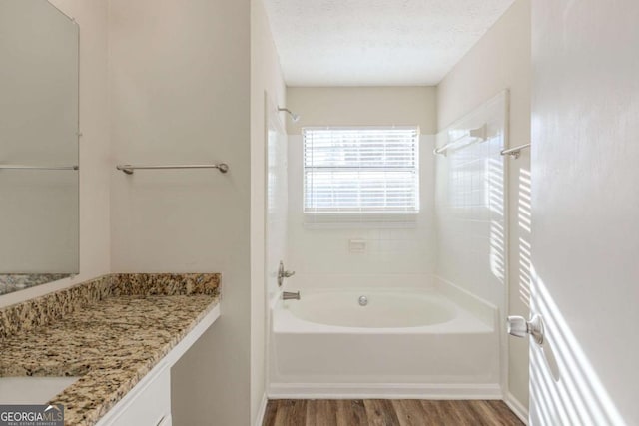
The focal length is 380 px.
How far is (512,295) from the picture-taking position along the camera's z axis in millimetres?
2289

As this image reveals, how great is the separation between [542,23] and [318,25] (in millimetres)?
1787

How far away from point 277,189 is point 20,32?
5.83 ft

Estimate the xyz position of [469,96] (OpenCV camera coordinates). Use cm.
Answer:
(113, -88, 289)

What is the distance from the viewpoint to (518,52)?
2.20 m

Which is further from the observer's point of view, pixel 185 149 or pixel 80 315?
pixel 185 149

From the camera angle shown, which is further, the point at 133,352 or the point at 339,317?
the point at 339,317

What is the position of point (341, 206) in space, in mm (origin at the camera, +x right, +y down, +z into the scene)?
(213, -66, 3635)

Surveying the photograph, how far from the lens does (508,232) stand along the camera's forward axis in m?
2.33

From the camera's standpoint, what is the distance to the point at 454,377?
8.02ft

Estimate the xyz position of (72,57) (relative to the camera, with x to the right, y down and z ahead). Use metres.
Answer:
(-0.97, -0.61, 1.51)

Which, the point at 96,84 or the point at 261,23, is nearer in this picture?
the point at 96,84

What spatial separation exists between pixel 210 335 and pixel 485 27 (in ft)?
8.25

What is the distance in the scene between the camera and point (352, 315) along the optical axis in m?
3.44

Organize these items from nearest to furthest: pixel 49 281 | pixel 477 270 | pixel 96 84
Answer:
pixel 49 281, pixel 96 84, pixel 477 270

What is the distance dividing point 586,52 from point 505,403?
2.28 m

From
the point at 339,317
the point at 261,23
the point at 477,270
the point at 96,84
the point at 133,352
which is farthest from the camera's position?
the point at 339,317

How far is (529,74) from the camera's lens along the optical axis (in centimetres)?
208

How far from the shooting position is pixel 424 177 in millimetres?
3668

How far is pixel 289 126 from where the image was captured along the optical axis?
12.0ft

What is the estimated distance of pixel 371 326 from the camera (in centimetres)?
342

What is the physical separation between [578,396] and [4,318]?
1.51 metres

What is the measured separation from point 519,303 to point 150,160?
2.13 m
